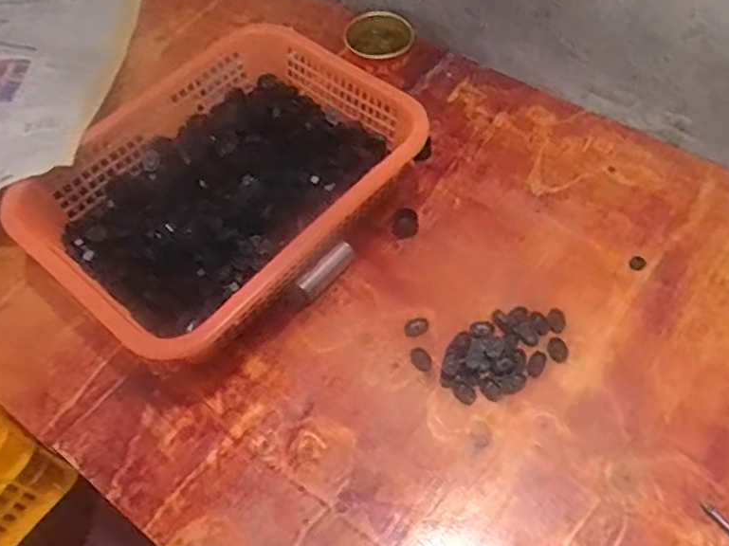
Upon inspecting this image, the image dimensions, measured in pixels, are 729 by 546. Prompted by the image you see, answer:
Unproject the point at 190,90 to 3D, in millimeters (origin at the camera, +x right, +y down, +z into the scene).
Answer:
(-179, -187, 669)

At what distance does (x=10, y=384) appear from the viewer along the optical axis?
21.77 inches

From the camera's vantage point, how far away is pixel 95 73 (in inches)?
28.49

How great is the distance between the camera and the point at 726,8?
0.55 meters

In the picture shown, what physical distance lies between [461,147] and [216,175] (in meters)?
0.26

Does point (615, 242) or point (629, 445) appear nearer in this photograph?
point (629, 445)

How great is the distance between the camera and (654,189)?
0.64 metres

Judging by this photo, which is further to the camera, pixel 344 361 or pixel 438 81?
pixel 438 81

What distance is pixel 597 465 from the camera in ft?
1.63

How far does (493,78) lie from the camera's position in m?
0.75

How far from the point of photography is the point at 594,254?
23.90 inches

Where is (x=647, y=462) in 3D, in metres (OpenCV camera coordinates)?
(0.222, 0.148, 0.493)

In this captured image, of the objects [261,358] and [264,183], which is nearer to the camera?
[261,358]

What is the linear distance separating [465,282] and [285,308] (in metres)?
0.17

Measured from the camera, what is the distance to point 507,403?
1.738 ft

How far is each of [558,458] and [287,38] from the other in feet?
1.61

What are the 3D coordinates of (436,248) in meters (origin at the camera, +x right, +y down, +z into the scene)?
(0.071, -0.024, 0.629)

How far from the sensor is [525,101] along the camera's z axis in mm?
726

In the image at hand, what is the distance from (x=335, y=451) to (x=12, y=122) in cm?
43.5

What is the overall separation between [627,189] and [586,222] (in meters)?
0.06

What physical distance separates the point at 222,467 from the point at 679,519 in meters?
0.35

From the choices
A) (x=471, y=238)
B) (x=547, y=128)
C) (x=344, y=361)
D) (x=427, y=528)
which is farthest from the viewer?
(x=547, y=128)

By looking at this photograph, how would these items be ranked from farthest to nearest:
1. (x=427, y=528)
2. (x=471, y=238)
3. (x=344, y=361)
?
(x=471, y=238)
(x=344, y=361)
(x=427, y=528)
